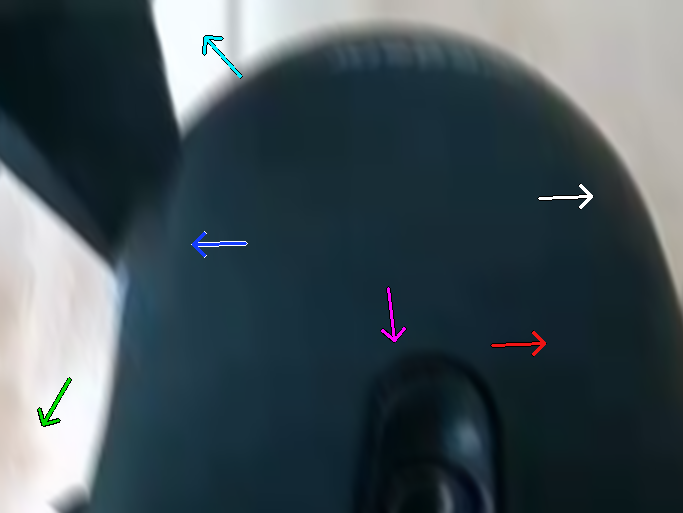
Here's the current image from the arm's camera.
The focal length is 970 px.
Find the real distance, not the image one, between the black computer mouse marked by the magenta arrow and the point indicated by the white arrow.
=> 23 mm
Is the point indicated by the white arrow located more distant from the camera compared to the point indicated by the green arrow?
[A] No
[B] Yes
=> [A]
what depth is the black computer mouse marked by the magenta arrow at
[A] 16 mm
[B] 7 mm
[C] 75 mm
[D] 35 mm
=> [C]
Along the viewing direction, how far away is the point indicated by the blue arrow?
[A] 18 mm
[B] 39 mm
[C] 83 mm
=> [C]
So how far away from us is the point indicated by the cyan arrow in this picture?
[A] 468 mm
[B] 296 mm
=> [B]
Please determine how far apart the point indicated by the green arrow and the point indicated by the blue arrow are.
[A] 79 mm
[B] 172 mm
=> [B]
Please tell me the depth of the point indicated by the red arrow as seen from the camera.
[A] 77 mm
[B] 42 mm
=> [A]
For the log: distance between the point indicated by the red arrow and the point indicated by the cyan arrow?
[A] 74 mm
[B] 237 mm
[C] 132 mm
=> [B]
